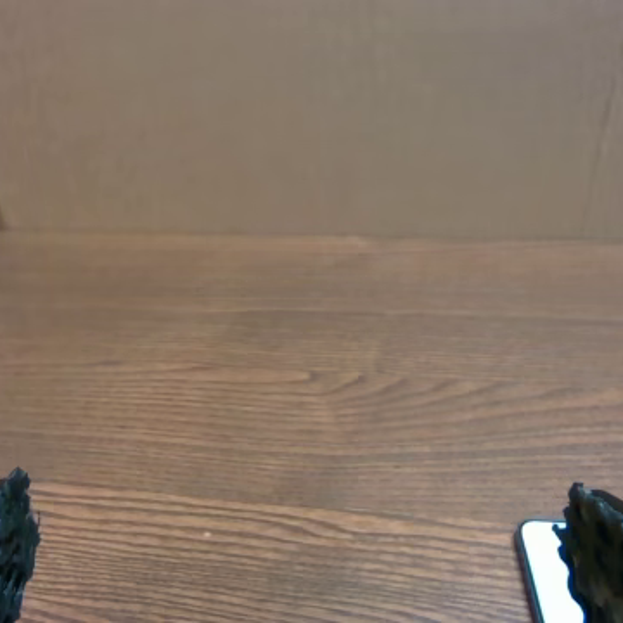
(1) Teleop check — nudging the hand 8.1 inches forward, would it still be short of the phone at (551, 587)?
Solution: no
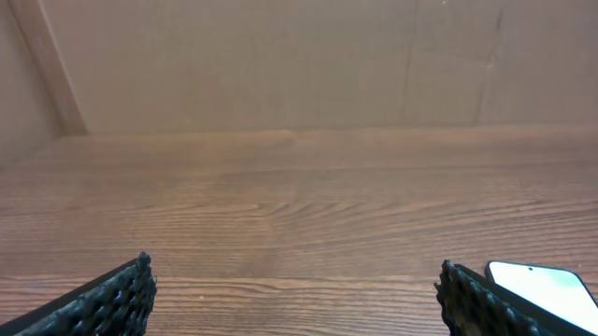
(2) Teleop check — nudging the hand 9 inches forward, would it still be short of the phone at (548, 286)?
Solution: no
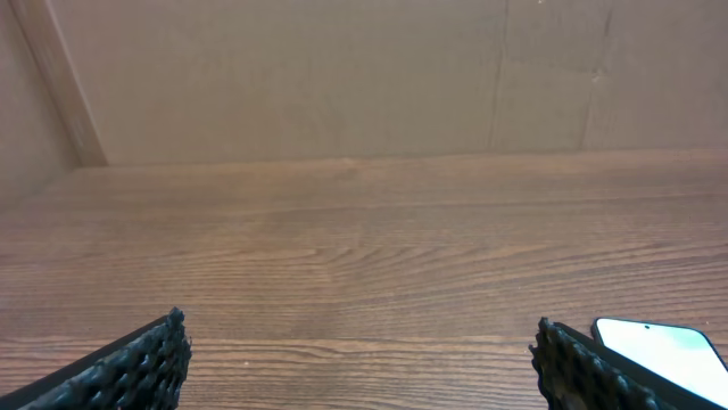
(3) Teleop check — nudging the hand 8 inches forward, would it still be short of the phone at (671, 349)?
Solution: no
